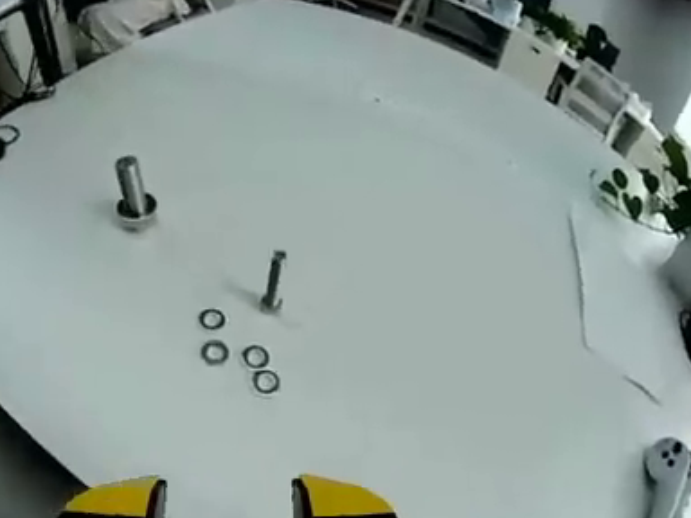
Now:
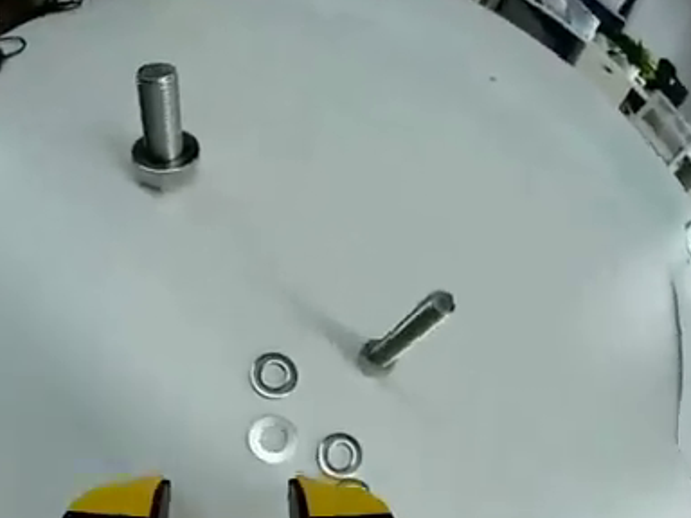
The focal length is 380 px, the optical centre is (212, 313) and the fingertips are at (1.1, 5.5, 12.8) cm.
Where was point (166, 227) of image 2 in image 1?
[142, 251]
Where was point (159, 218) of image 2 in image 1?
[134, 249]
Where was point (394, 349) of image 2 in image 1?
[275, 294]
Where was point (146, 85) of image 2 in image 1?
[122, 172]
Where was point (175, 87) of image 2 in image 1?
[137, 169]
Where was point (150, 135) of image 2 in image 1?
[127, 199]
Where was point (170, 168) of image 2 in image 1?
[141, 217]
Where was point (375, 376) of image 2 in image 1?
[271, 314]
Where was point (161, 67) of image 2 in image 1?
[129, 159]
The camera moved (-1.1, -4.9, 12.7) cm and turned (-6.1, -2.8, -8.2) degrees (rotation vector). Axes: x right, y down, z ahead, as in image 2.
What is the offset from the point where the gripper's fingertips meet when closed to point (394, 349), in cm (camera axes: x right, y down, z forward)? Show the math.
Match in image 1: (275, 294)
Lens distortion: too large to triangulate
Depth: about 13.4 cm
Right of the camera: about 7.0 cm
Down from the camera: about 1.4 cm
From the fingertips = (right, down, depth) - fingertips = (7.0, 1.4, 13.4) - (1.1, 5.5, 12.8) = (5.9, -4.1, 0.6) cm
Would the fingertips close on that exact spot? no
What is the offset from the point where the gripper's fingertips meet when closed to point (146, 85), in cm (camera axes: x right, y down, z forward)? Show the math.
Match in image 1: (122, 172)
Lens distortion: too large to triangulate
Depth: about 14.2 cm
Right of the camera: about -2.9 cm
Down from the camera: about -9.9 cm
From the fingertips = (right, down, depth) - fingertips = (-2.9, -9.9, 14.2) - (1.1, 5.5, 12.8) = (-4.0, -15.4, 1.4) cm
Would the fingertips close on that exact spot? no
